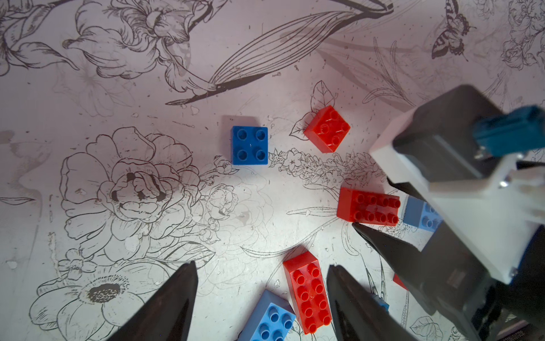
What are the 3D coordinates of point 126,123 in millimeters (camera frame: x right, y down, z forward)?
(-114, -35, 159)

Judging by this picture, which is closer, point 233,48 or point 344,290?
point 344,290

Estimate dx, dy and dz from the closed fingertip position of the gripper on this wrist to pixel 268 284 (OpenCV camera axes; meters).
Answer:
(0.005, 0.062, 0.101)

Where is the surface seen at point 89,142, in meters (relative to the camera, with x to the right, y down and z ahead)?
(-0.140, -0.019, 0.153)

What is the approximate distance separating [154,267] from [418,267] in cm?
20.4

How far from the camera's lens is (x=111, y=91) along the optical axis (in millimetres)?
156

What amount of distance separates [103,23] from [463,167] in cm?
25.3

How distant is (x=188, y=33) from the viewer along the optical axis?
0.169 m

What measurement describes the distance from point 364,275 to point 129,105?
294mm

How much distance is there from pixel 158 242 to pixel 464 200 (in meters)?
0.206

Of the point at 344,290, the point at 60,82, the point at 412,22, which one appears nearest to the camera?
the point at 344,290

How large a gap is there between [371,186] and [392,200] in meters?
0.026

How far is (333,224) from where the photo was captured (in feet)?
0.701

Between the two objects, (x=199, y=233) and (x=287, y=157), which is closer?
(x=199, y=233)

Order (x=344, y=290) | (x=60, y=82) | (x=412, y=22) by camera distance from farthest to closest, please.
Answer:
(x=412, y=22) > (x=60, y=82) > (x=344, y=290)

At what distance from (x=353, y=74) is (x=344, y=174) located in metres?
0.105

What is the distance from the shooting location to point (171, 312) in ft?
0.241

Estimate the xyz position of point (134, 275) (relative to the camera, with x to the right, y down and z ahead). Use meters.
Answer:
(-0.111, 0.087, 0.164)

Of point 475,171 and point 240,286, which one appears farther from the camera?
point 240,286

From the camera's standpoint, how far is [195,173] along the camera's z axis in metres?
0.174

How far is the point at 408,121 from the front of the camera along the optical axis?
100 mm

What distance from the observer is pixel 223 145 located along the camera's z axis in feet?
0.590

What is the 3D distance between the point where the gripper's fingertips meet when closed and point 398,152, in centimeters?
9.0

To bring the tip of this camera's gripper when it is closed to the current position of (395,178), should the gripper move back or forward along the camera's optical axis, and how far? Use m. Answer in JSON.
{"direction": "forward", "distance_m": 0.017}

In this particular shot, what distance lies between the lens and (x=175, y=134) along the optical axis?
0.555ft

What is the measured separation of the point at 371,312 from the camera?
6.3 centimetres

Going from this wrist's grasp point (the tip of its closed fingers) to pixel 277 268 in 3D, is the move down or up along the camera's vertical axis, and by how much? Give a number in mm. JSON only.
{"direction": "down", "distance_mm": 48}
